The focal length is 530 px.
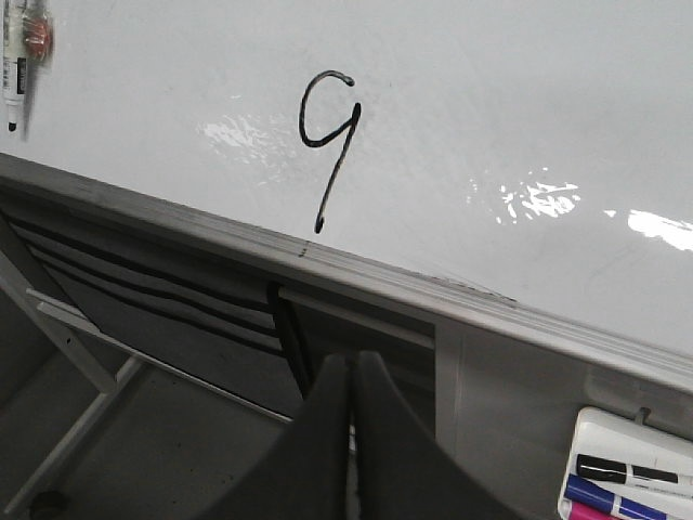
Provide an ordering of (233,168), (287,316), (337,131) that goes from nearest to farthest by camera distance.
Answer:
(337,131) < (233,168) < (287,316)

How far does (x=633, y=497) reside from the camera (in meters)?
0.360

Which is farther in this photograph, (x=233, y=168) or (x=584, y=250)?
(x=233, y=168)

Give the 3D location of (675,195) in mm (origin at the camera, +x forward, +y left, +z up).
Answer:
(253, -153, 25)

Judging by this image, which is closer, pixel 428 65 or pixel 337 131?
pixel 428 65

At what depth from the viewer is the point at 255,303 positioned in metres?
0.495

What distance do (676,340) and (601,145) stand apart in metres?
0.102

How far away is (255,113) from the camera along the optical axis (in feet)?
1.130

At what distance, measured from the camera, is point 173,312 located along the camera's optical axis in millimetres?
592

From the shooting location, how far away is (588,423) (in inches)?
15.06

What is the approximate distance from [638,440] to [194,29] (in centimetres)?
41.4

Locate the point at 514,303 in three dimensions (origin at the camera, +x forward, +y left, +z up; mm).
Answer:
(291, -90, -30)

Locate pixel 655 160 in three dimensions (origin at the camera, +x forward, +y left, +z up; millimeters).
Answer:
(254, -145, 42)

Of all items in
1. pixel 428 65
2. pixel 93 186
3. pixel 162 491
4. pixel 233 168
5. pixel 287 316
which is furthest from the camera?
pixel 162 491

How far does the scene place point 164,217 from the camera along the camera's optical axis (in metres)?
0.384

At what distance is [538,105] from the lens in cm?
27.2

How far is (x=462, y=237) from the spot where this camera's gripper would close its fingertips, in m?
0.195

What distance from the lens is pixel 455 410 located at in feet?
1.557

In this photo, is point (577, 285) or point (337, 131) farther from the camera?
point (337, 131)

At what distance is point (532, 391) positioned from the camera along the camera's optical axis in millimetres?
408

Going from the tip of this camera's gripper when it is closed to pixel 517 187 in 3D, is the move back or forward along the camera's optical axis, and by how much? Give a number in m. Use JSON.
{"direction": "forward", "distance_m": 0.165}

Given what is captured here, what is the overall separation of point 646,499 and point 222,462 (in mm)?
925

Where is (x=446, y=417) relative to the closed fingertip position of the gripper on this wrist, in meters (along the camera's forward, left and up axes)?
(0.375, -0.088, -0.125)

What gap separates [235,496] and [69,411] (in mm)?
1359

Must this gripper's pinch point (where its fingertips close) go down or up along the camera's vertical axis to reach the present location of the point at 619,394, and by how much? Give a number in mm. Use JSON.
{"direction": "down", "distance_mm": 69}

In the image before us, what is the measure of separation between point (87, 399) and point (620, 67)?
1299 mm

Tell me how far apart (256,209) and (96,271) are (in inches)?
13.46
